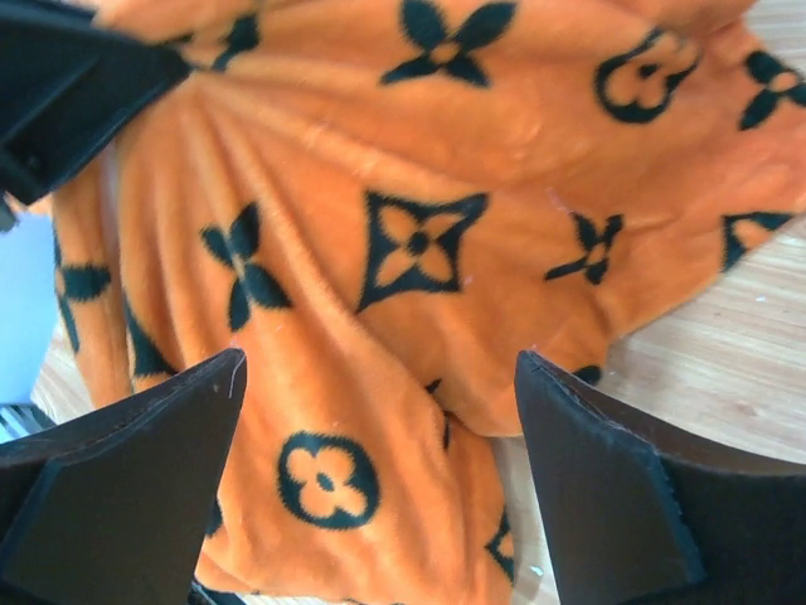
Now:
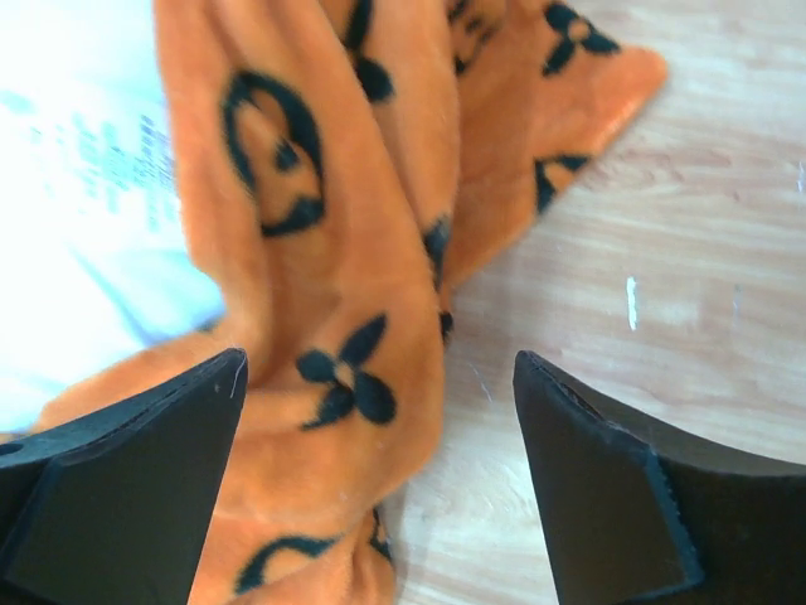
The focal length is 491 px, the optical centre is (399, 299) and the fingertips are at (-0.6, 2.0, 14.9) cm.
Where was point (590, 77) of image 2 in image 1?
[794, 130]
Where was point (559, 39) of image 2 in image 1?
[760, 90]
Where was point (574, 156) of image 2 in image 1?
[771, 214]
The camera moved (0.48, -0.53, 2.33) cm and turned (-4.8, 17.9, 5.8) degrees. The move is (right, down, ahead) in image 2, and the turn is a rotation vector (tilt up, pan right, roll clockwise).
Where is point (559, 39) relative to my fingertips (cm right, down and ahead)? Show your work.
Same point in image 1: (760, 90)
Lens distortion: small
Corrected for the turn = (760, 90) rotated by (4.8, -17.9, -5.8) degrees = (551, 51)
Shift in y = 51 - 39 = 12 px
Pixels from centre = 51 - 299 = -248 px
Depth = (focal length · move down - pixels from centre · move ahead) / shift = (491 · (-0.53) - (-248) · 2.33) / 12 = (-260.23 - (-577.84)) / 12 = 317.61 / 12 = 26.5 cm
Right of the camera ≈ 8.8 cm
Down from the camera ≈ -14.2 cm
From the fingertips = (right, down, depth) - fingertips = (8.8, -14.2, 26.5) - (-0.6, 2.0, 14.9) = (9.4, -16.2, 11.6) cm
Would closing now pinch that exact spot? no
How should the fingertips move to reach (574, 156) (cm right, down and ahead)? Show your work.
Same point in image 1: (771, 214)
Lens distortion: small
Corrected for the turn = (771, 214) rotated by (4.8, -17.9, -5.8) degrees = (565, 162)
Shift in x = 565 - 574 = -9 px, too small to triangulate
Estimated depth ≈ 26.1 cm
Right of the camera = (x - centre x) · depth / focal length = (574 - 399) · 26.1 / 491 = 9.3 cm
Down from the camera = (y - centre y) · depth / focal length = (156 - 299) · 26.1 / 491 = -7.6 cm
From the fingertips = (right, down, depth) - fingertips = (9.3, -7.6, 26.1) - (-0.6, 2.0, 14.9) = (9.9, -9.6, 11.2) cm
Would closing now pinch that exact spot? no
